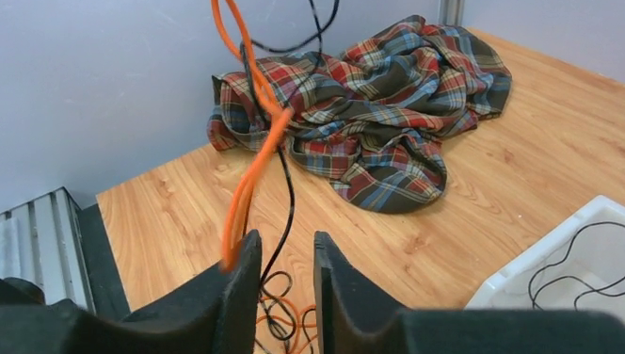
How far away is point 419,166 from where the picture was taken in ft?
1.604

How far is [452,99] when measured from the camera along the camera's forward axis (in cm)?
51.3

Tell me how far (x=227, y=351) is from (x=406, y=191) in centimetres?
39.3

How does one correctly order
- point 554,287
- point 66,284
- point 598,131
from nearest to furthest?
point 554,287 < point 66,284 < point 598,131

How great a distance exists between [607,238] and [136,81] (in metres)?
0.550

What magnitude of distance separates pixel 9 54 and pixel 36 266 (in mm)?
247

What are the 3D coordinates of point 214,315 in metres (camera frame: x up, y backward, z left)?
(-0.025, -0.072, 0.018)

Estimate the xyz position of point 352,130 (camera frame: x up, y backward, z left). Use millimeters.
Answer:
(55, -484, -47)

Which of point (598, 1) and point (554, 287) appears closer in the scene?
point (554, 287)

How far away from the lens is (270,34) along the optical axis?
610 mm

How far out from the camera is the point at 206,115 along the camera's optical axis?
0.619 metres

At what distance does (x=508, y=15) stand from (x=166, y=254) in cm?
65.7

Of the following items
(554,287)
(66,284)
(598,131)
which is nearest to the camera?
(554,287)

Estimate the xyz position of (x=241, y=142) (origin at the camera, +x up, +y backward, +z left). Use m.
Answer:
(0.046, -0.544, 0.096)

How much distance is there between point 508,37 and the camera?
0.707 meters

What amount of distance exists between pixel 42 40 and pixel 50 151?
14.6cm

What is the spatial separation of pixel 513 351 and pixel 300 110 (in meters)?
0.492

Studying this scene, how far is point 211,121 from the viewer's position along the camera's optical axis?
1.721 ft

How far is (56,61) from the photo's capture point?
0.480m

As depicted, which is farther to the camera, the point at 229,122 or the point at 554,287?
the point at 229,122

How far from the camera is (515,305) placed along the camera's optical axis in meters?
0.315

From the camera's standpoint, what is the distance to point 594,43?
593mm

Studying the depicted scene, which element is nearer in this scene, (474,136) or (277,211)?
(277,211)
